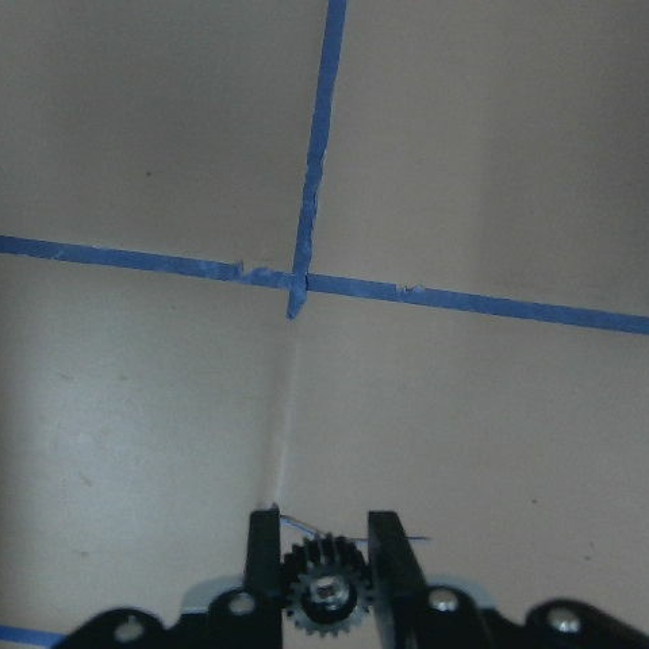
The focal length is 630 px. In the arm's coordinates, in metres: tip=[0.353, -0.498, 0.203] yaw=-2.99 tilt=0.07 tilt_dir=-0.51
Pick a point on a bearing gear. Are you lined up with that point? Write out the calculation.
Bearing gear: pixel (319, 592)
Going straight down, the gripper lands at: (324, 555)
Gap right in the image ~ -0.002 m
Gap up in the image ~ -0.006 m
Image right, in the arm's axes = (cos(yaw), sin(yaw)) = (cos(-2.99), sin(-2.99)) = (-0.989, -0.151)
Image up, in the arm's axes = (-sin(yaw), cos(yaw)) = (0.151, -0.989)
Move = gap right * image right + gap up * image up = -0.002 * (-0.989, -0.151) + (-0.006) * (0.151, -0.989) = (0.001, 0.006) m
Target = tip + move = (0.353, -0.498) + (0.001, 0.006) = (0.354, -0.492) m
Distance to move = sqrt(0.001**2 + 0.006**2) = 0.006 m
Lined up (within 0.02 m)? 0.006 < 0.02, so yes
